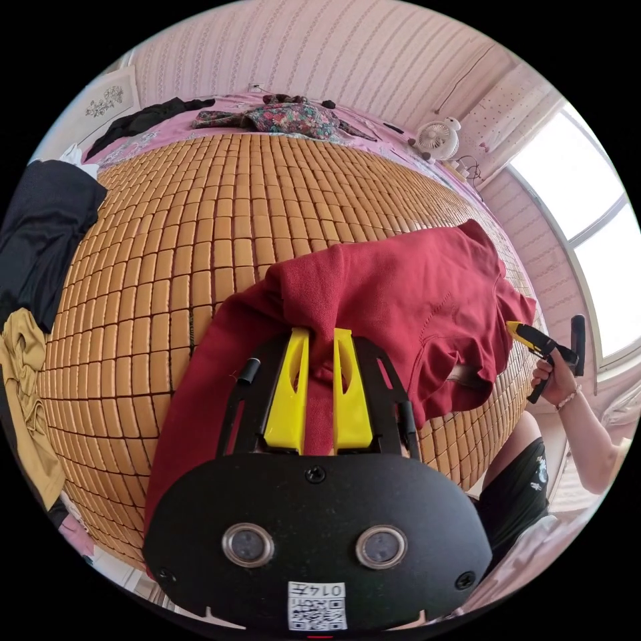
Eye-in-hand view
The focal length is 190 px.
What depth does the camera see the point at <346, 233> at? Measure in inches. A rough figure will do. approx. 11 in
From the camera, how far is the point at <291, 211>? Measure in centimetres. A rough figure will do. approx. 26 cm
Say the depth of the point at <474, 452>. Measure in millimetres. approx. 231 mm
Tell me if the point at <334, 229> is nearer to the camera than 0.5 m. yes
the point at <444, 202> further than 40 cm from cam yes
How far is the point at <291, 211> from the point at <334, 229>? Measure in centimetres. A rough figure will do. approx. 8 cm
